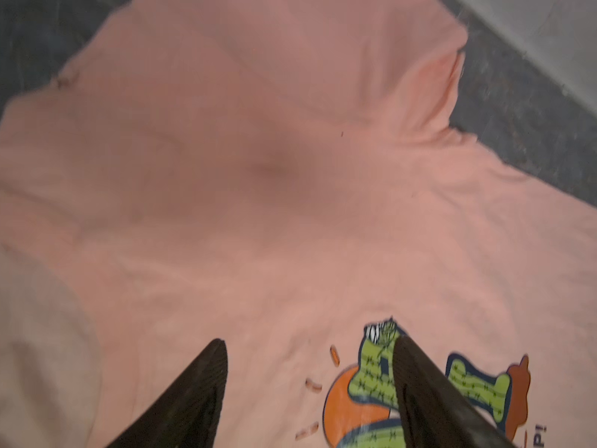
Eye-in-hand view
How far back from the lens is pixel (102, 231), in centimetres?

14.7 centimetres

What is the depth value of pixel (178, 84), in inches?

6.2 inches

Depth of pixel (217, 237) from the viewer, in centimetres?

16.1 centimetres

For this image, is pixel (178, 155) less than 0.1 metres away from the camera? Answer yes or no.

no

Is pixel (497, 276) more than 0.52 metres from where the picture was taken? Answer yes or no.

no

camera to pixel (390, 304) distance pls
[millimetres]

188 millimetres

